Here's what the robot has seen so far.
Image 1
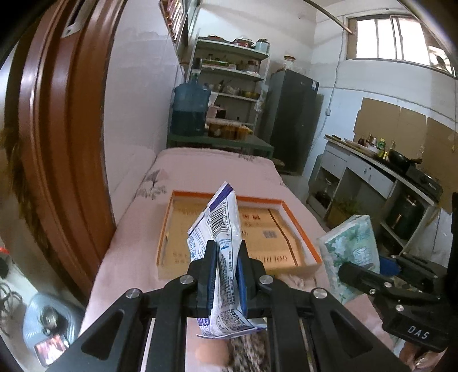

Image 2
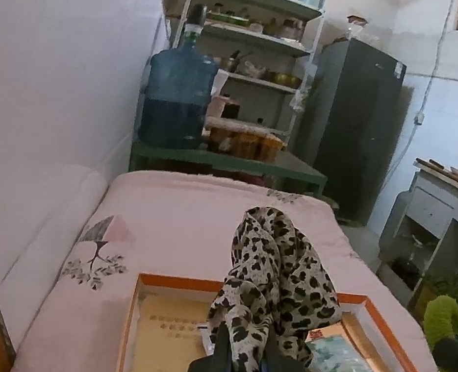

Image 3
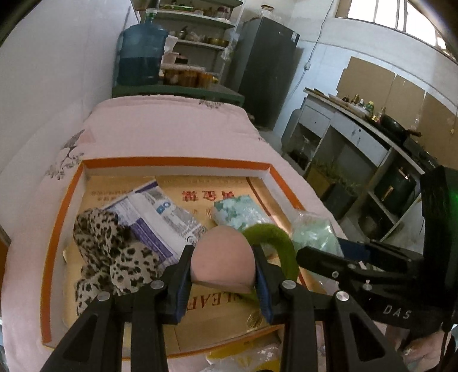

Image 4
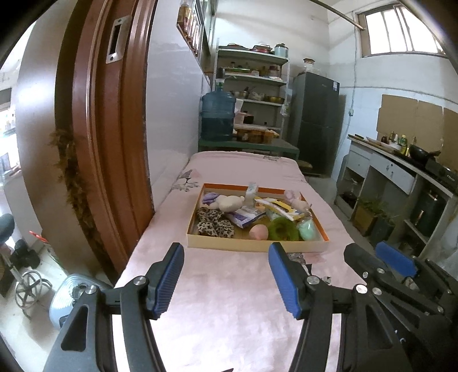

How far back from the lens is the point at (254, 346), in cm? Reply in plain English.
I'd say 17.0 centimetres.

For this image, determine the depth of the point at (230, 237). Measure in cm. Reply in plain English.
Estimated at 32.5 centimetres.

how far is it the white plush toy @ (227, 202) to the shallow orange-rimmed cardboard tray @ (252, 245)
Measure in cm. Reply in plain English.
Roughly 10.5 centimetres in a straight line.

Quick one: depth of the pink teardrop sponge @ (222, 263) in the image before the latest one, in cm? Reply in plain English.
Looks like 8.4 centimetres.

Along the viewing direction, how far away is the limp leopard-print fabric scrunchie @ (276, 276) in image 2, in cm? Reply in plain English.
The depth is 13.5 centimetres.

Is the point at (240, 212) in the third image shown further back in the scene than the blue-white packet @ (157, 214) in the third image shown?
Yes.

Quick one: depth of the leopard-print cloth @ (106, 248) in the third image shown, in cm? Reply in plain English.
Roughly 10.9 centimetres.

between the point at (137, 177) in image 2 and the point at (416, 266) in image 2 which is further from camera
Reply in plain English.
My answer is the point at (416, 266) in image 2.

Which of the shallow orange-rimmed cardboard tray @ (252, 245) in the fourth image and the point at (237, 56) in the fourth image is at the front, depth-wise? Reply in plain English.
Closer: the shallow orange-rimmed cardboard tray @ (252, 245) in the fourth image

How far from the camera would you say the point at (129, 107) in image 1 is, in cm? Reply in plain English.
Approximately 32.1 centimetres.

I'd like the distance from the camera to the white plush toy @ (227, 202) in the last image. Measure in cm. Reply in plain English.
37.2 centimetres or so.

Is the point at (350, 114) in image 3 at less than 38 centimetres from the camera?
No.

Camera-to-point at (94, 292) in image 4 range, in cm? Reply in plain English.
5.7 centimetres from the camera.

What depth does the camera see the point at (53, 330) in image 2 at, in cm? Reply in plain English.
23.7 centimetres, roughly.

